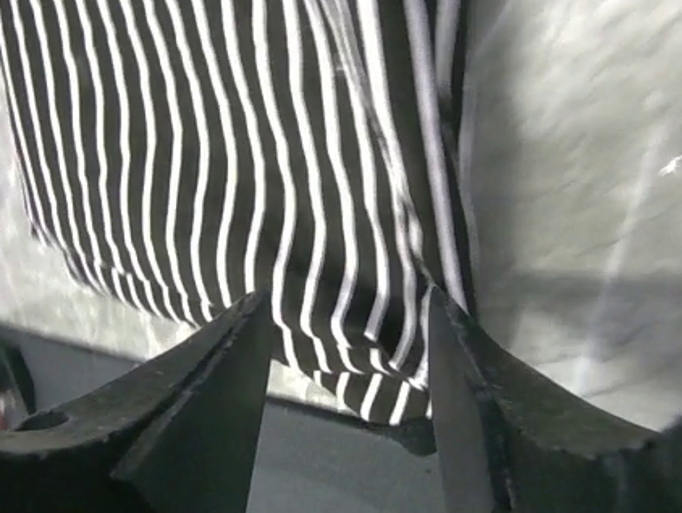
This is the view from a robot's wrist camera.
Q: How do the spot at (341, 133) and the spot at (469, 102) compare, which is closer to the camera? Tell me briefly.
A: the spot at (469, 102)
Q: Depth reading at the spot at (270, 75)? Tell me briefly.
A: Its depth is about 17.4cm.
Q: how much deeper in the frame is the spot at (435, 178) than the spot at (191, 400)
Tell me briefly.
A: The gap is 5.7cm.
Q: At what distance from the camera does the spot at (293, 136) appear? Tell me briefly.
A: Estimated at 17.9cm.
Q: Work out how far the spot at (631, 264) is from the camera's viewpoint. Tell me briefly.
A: The camera is 13.3cm from the spot at (631, 264).
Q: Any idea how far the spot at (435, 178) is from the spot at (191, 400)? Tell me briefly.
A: Approximately 8.1cm.
